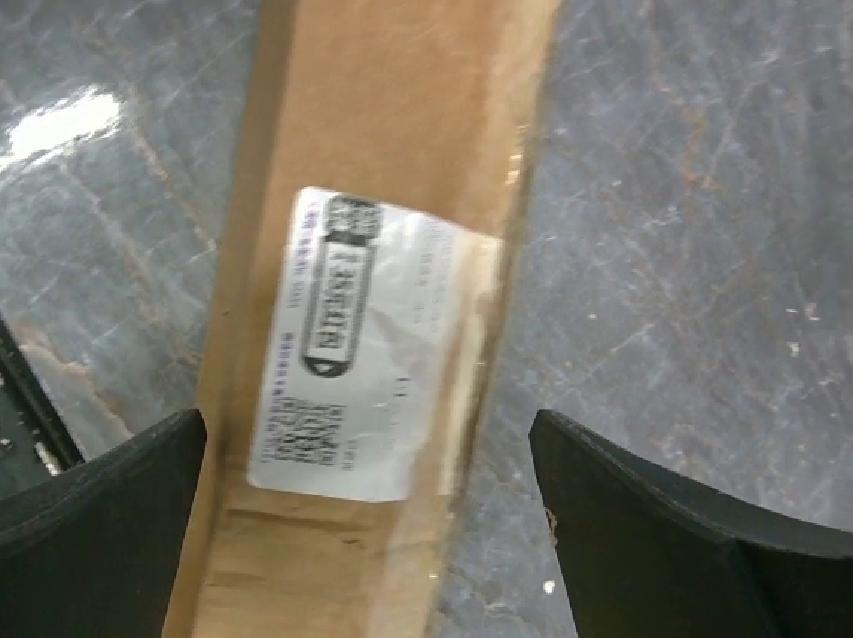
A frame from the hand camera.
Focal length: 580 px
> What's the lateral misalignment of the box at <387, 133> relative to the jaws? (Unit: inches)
It comes to 0.2 in right.
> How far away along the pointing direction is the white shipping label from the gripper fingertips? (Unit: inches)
0.8 in ahead.
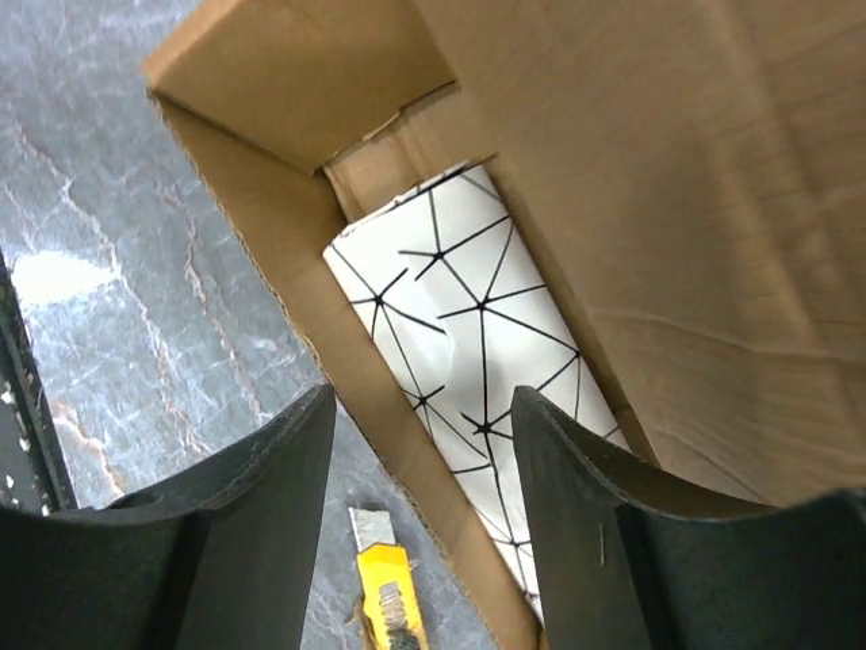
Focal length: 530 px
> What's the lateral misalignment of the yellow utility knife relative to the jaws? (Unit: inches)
It comes to 0.6 in left.
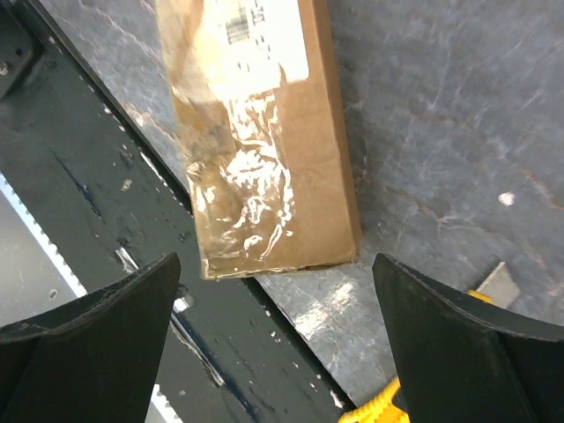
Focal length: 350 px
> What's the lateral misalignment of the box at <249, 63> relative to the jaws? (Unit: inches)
It comes to 0.4 in left.
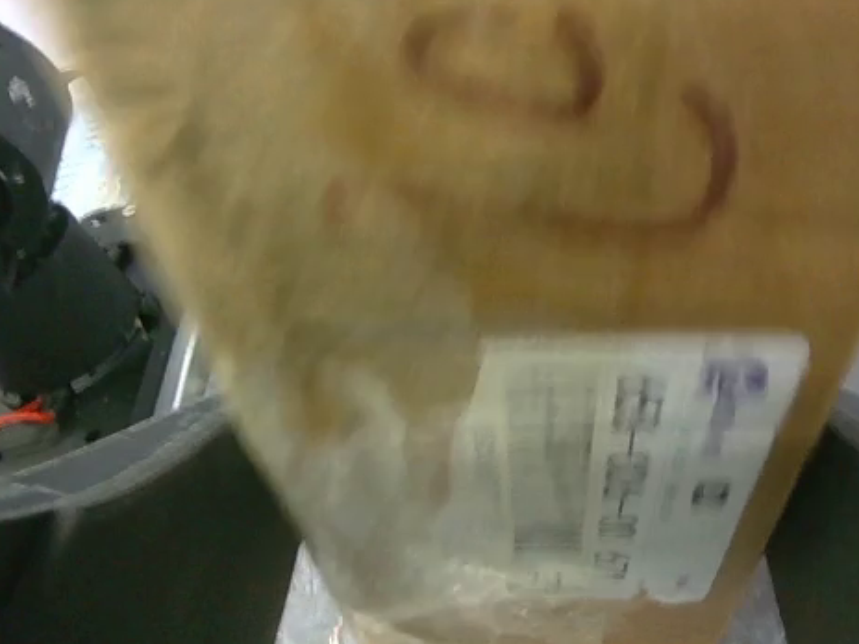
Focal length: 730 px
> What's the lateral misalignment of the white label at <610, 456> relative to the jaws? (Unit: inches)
It comes to 0.4 in right.
